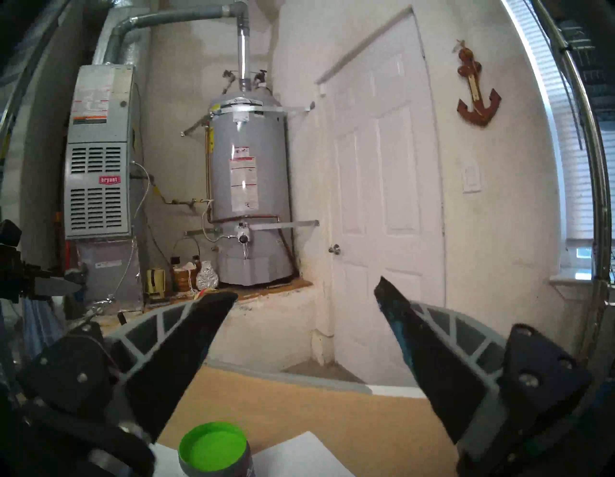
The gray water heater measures 23.1 inches across.
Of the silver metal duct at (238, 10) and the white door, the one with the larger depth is the silver metal duct.
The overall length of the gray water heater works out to 55.3 inches.
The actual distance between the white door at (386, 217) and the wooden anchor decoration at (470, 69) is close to 28.9 inches.
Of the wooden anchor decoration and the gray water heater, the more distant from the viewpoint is the gray water heater.
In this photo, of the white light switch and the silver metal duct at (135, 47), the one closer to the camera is the white light switch.
